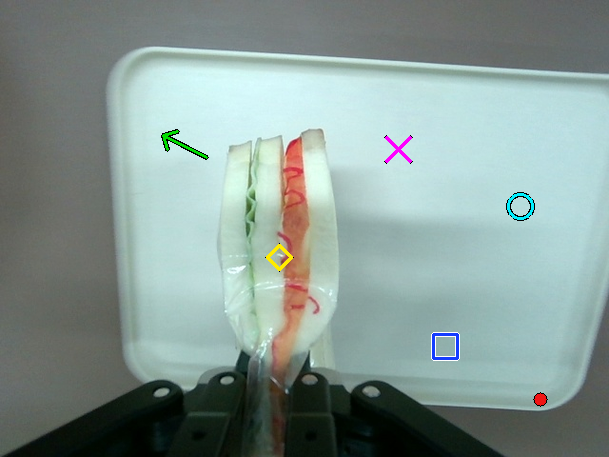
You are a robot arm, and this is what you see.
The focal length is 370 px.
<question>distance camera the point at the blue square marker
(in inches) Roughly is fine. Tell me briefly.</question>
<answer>12 in, roughly.</answer>
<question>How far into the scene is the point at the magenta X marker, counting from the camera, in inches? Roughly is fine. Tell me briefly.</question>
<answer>About 11 in from the camera.</answer>
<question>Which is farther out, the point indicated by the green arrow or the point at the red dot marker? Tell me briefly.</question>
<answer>The point at the red dot marker is deeper.</answer>
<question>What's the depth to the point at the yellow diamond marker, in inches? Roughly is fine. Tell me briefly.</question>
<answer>It's roughly 5 in from the lens.</answer>
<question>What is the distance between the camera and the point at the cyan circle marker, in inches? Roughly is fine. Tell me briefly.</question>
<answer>It's roughly 11 in from the lens.</answer>
